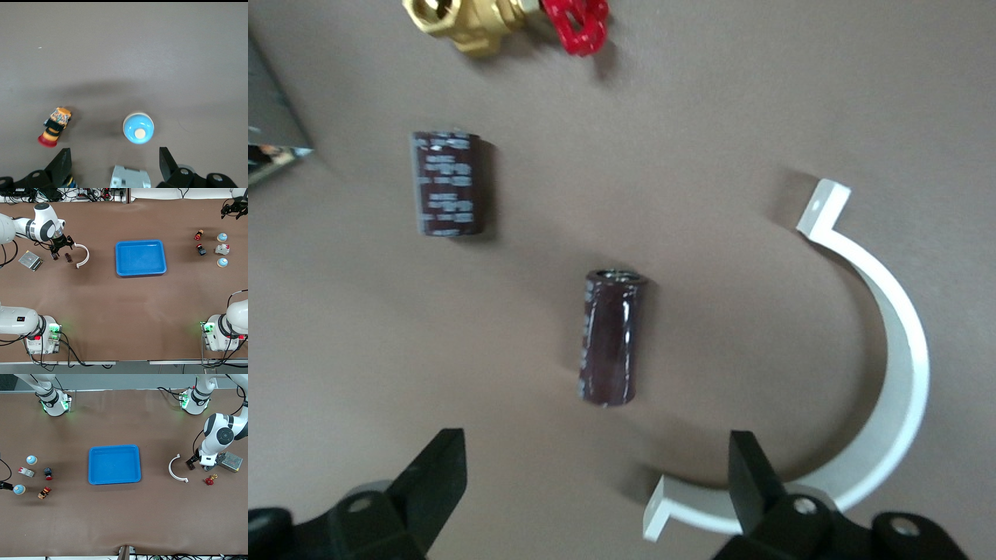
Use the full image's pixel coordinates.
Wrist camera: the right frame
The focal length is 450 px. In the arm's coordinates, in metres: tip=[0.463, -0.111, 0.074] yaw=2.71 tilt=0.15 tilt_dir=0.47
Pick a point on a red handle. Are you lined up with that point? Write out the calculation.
Red handle: at (583, 32)
Where the gripper would land: (614, 392)
Offset right in the image ~ -0.007 m
Offset up in the image ~ 0.155 m
Image right, in the arm's axes = (cos(yaw), sin(yaw)) = (cos(2.71), sin(2.71)) = (-0.908, 0.418)
Image up, in the arm's axes = (-sin(yaw), cos(yaw)) = (-0.418, -0.908)
Move = offset right * image right + offset up * image up = -0.007 * (-0.908, 0.418) + 0.155 * (-0.418, -0.908) = (-0.058, -0.144) m
Goal = tip + move = (0.463, -0.111) + (-0.058, -0.144) = (0.405, -0.255) m
Length of the move = sqrt((-0.058)**2 + (-0.144)**2) = 0.155 m
Lined up (within 0.02 m)? 0.155 >= 0.02, so no
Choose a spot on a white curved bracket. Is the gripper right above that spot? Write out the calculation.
White curved bracket: at (888, 385)
Where the gripper would land: (614, 392)
Offset right in the image ~ 0.136 m
Offset up in the image ~ -0.003 m
Image right, in the arm's axes = (cos(yaw), sin(yaw)) = (cos(2.71), sin(2.71)) = (-0.908, 0.418)
Image up, in the arm's axes = (-sin(yaw), cos(yaw)) = (-0.418, -0.908)
Move = offset right * image right + offset up * image up = 0.136 * (-0.908, 0.418) + (-0.003) * (-0.418, -0.908) = (-0.122, 0.060) m
Goal = tip + move = (0.463, -0.111) + (-0.122, 0.060) = (0.341, -0.051) m
Length of the move = sqrt((-0.122)**2 + 0.060**2) = 0.136 m
Lined up (within 0.02 m)? 0.136 >= 0.02, so no
